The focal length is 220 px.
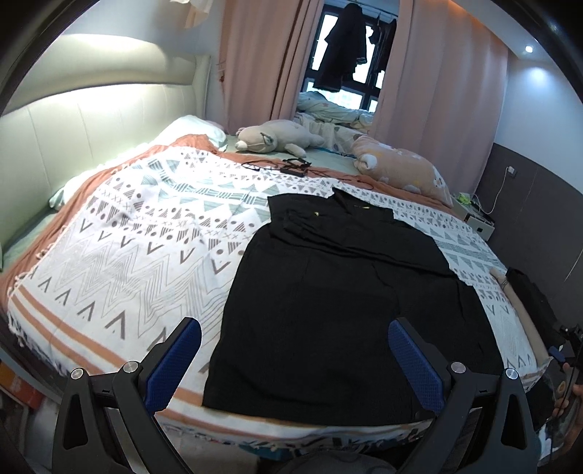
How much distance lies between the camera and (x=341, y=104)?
7.055ft

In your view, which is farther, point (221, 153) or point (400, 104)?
point (400, 104)

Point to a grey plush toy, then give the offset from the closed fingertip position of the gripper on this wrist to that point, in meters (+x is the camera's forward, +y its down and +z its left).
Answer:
[273,139], offset (1.028, -0.677, 0.111)

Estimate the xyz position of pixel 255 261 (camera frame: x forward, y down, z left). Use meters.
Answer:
(0.407, 0.019, 0.069)

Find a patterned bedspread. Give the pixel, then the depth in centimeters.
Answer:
(139, 237), 41.3 centimeters

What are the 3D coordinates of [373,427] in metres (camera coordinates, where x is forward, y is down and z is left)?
(0.213, 0.232, -0.106)

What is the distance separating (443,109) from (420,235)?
4.917 feet

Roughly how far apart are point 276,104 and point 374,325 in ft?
5.392

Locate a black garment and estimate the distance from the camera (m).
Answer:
(339, 303), 0.351 m

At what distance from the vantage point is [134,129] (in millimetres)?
734

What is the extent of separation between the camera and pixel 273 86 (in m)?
1.315

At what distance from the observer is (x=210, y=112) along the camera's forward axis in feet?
4.688

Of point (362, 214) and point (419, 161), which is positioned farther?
point (419, 161)

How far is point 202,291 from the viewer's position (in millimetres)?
324

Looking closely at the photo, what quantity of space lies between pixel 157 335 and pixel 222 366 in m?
0.100

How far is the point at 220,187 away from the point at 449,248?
2.828ft

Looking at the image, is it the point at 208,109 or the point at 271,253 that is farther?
the point at 208,109

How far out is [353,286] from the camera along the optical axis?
15.67 inches

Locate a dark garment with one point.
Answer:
[343, 51]

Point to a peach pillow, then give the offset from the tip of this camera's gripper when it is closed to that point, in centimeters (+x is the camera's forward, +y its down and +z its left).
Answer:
(405, 171), offset (98.6, -49.5, -64.6)

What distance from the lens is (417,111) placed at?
1.327m

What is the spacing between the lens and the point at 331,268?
452 millimetres
